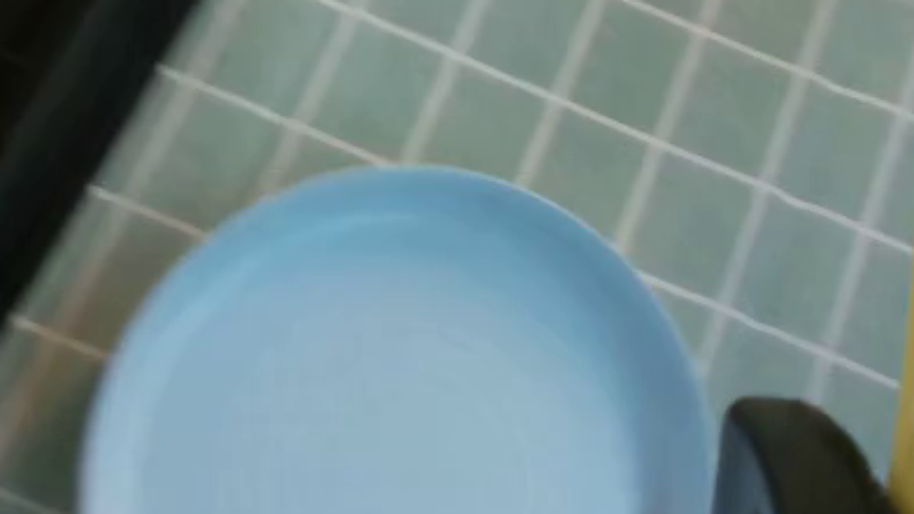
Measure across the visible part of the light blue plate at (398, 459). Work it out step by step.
Actual span ≈ 18.1 cm
Edge pixels: (89, 430), (705, 430)
Apparent span = 705 - 89 = 616 px
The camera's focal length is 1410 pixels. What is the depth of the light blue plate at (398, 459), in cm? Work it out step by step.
Distance from the camera = focal length × actual span / apparent span = 1410 × 18.1 / 616 = 41.4 cm
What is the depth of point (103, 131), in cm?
44.6
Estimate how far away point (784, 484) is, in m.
0.098
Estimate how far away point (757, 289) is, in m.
0.470
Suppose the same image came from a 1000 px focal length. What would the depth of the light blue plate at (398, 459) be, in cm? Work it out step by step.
Distance from the camera = focal length × actual span / apparent span = 1000 × 18.1 / 616 = 29.4 cm
